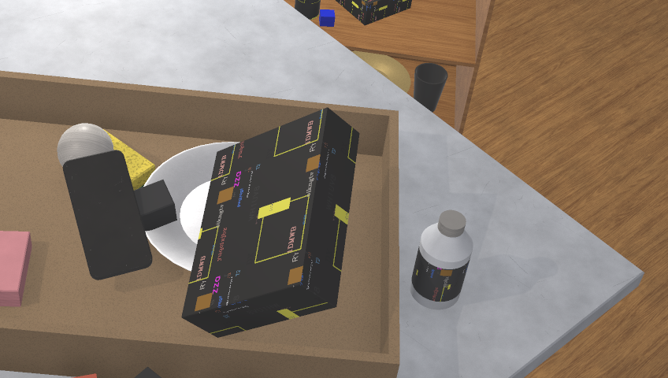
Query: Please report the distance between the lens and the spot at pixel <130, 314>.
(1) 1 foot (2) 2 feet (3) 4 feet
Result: (3)
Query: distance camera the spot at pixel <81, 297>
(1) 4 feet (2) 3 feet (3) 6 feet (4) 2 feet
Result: (1)
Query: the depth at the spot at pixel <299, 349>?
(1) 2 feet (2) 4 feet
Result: (2)
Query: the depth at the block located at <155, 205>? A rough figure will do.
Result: 4 feet
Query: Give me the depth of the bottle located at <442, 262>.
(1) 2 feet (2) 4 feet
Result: (2)
